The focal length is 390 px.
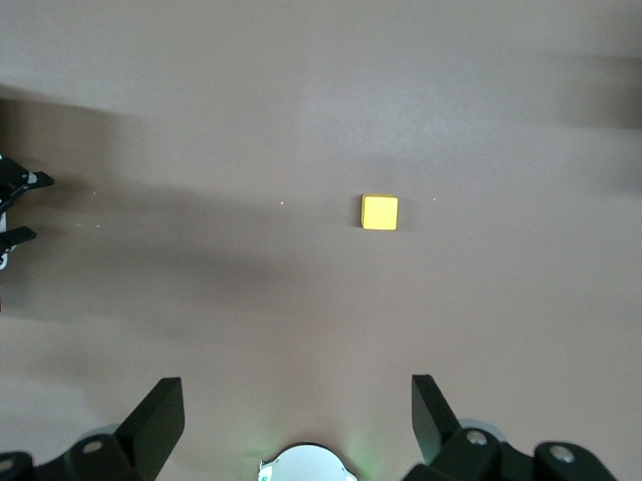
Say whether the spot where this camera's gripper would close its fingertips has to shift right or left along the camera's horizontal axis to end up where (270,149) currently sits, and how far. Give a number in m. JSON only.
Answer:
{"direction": "left", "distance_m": 0.073}

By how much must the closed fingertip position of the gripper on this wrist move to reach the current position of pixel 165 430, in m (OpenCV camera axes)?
(-0.043, 0.005, -0.032)

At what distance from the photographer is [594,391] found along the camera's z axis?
68.7 cm

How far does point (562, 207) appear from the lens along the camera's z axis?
0.62 metres

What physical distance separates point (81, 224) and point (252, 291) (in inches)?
12.21

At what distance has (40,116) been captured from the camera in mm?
615

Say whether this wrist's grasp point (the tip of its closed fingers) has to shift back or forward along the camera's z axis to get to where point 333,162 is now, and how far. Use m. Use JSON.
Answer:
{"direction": "forward", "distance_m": 0.451}

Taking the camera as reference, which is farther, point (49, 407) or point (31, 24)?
point (49, 407)

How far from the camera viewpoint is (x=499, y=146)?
0.60 metres

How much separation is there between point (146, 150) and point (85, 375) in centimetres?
44.0

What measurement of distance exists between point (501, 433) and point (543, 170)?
480 millimetres

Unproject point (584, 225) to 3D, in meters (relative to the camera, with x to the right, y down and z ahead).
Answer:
(0.421, -0.026, 0.621)

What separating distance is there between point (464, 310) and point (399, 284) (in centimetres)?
12.2

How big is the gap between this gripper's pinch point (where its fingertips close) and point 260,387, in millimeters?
595

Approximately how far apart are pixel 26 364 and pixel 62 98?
1.613 ft

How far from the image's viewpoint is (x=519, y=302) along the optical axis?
2.148ft

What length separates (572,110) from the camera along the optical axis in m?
0.58

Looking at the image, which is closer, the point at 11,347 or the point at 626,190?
the point at 626,190

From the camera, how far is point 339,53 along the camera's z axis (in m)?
0.58

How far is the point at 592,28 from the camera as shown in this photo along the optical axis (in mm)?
556

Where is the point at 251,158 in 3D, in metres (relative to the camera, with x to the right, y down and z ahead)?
(-0.115, -0.133, 0.618)

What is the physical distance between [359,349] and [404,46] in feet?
1.63

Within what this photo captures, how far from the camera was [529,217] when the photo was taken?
62.2 cm

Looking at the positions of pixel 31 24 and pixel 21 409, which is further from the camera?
pixel 21 409

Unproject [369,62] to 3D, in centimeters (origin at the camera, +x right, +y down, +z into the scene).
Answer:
(6.9, -26.9, 57.9)
